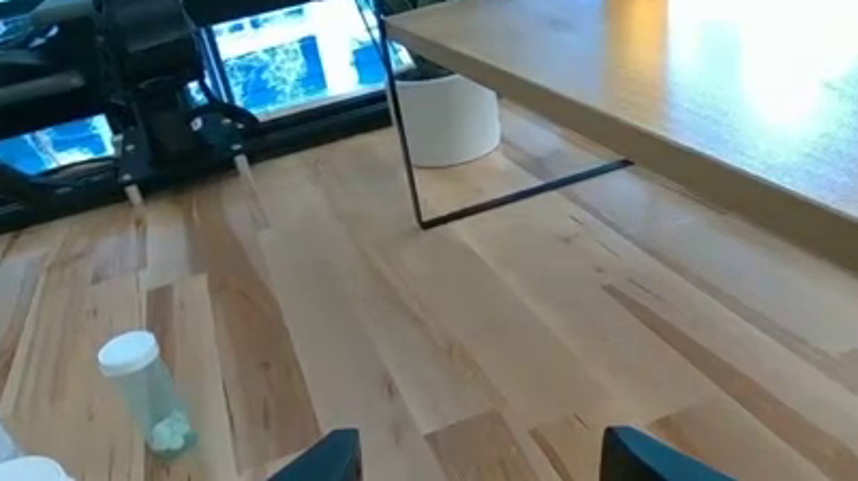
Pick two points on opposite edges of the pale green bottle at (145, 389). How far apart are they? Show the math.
Physical size: about 6.4 cm
Endpoints: (118, 334), (176, 451)
Size in the image = sqrt((176 - 118)^2 + (451 - 334)^2) = 131 px
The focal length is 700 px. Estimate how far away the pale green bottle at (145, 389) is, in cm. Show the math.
Depth = focal length * physical size / size in the image = 700 * 6.4 / 131 = 34.2 cm
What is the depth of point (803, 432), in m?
0.290
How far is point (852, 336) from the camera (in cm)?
33.1
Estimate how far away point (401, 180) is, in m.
0.596
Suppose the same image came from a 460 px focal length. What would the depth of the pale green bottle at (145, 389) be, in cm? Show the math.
Depth = focal length * physical size / size in the image = 460 * 6.4 / 131 = 22.5 cm
